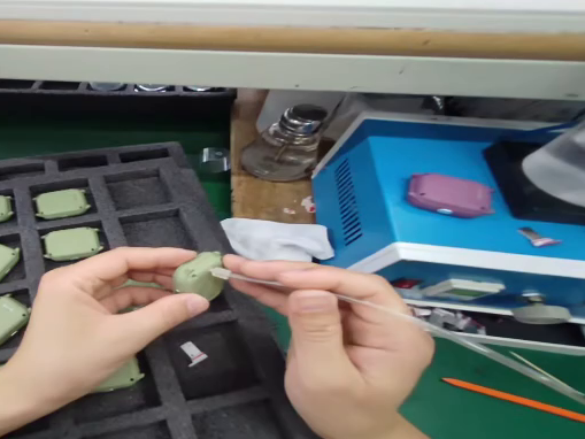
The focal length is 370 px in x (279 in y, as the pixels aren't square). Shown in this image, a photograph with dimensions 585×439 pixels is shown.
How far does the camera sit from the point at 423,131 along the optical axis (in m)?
0.390

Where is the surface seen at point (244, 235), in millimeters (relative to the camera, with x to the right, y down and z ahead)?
(-45, 21, 389)

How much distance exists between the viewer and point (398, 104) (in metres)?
0.587

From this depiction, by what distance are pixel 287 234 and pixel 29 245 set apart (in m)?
0.239

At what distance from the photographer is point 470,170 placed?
36.6 centimetres

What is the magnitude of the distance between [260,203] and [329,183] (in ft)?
0.228

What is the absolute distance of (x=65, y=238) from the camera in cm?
27.7

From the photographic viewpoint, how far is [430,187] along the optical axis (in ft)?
1.063

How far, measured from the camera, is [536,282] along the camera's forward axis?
375 millimetres

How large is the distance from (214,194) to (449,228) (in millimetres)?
225

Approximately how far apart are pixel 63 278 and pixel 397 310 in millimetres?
163

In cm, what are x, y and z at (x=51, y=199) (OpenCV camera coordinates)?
(-21.1, -2.9, 29.6)

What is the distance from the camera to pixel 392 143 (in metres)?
0.370

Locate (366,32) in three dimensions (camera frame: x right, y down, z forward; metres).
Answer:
(0.035, -0.138, 0.255)

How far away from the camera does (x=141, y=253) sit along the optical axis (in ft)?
0.651

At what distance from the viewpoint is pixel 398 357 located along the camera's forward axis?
207mm
